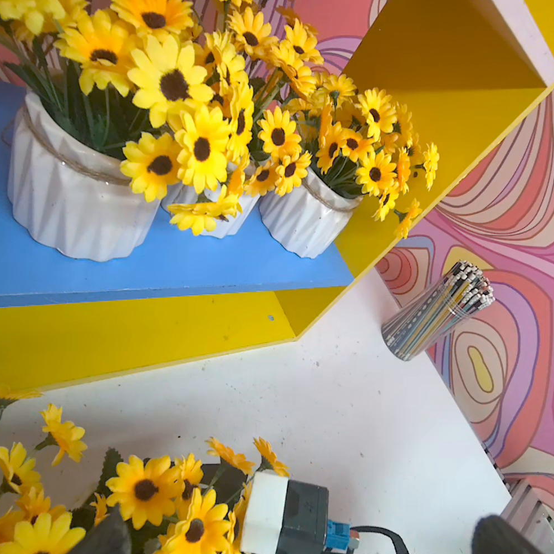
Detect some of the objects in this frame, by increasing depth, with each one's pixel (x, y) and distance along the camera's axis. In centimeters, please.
- yellow artificial sunflower: [102, 45], 17.7 cm
- yellow artificial sunflower: [167, 78], 18.3 cm
- yellow artificial sunflower: [202, 140], 19.4 cm
- yellow artificial sunflower: [68, 436], 22.7 cm
- white ceramic flower pot: [72, 212], 23.0 cm
- yellow artificial sunflower: [251, 33], 26.1 cm
- yellow artificial sunflower: [292, 170], 28.7 cm
- yellow artificial sunflower: [279, 137], 28.7 cm
- white ceramic flower pot: [305, 220], 38.7 cm
- pencil holder with pencils: [464, 290], 59.5 cm

